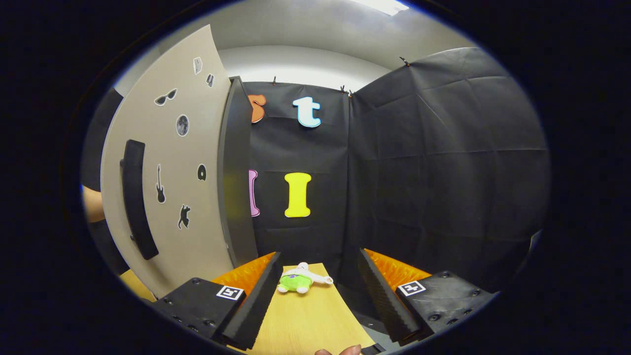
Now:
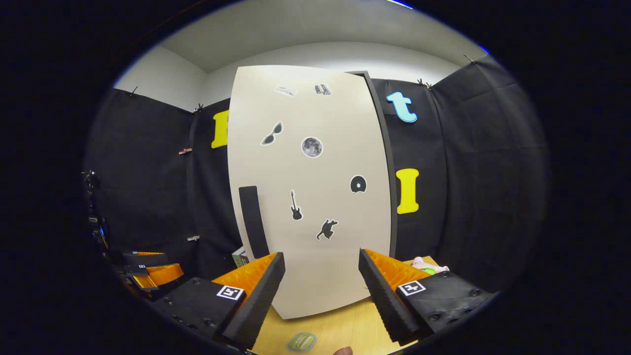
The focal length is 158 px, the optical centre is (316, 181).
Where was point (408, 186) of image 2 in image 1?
[298, 190]
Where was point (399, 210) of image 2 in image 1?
[287, 213]
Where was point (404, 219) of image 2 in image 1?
[293, 223]
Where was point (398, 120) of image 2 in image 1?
[297, 124]
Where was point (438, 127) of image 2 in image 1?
[345, 134]
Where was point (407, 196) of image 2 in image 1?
[297, 200]
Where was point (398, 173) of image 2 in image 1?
[285, 176]
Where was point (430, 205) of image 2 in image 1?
[324, 212]
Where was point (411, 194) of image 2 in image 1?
[302, 198]
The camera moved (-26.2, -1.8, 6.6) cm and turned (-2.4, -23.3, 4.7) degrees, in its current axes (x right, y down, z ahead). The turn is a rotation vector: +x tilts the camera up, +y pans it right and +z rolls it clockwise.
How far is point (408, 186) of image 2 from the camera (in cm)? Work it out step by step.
In image 1: (298, 190)
Lens distortion: too large to triangulate
Estimated depth ≈ 78.6 cm
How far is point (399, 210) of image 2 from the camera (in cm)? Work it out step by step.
In image 1: (287, 213)
Lens distortion: too large to triangulate
Estimated depth ≈ 80.0 cm
